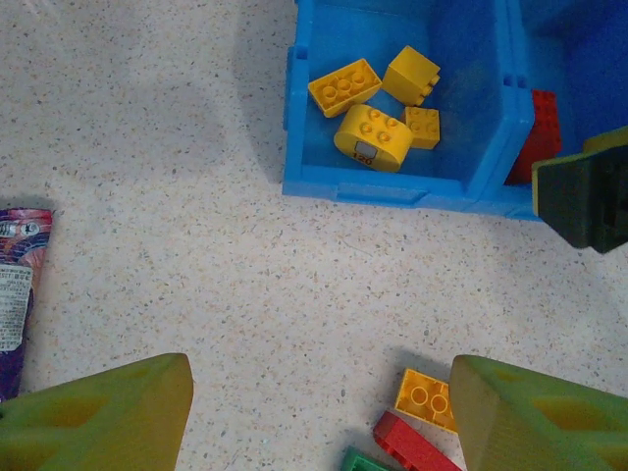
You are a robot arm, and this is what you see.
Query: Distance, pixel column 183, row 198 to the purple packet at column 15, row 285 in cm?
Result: Around 13.4 centimeters
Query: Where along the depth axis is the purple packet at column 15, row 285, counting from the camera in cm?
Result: Around 26.9 centimeters
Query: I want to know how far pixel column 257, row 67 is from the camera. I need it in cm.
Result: Around 37.0 centimeters
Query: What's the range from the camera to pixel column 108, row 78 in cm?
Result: Around 35.0 centimeters
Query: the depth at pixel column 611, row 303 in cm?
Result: Around 34.6 centimeters
